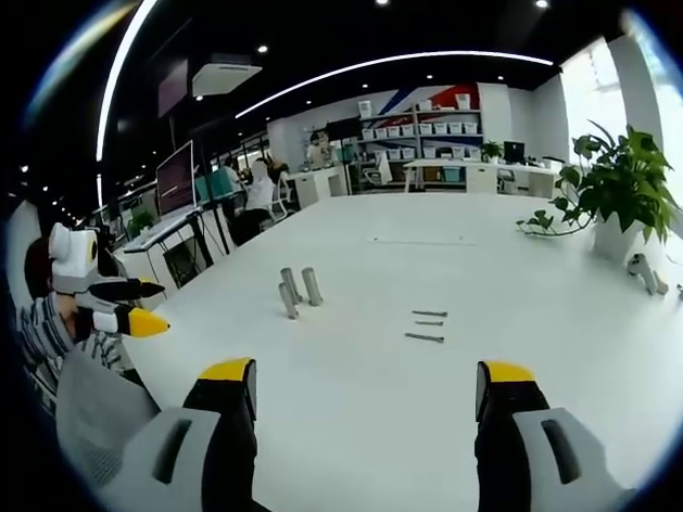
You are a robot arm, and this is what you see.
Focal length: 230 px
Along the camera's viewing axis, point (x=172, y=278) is 162.5 cm out.
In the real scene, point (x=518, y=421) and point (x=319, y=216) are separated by 91.6 cm, point to point.
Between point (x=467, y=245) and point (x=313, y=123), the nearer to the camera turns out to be point (x=467, y=245).
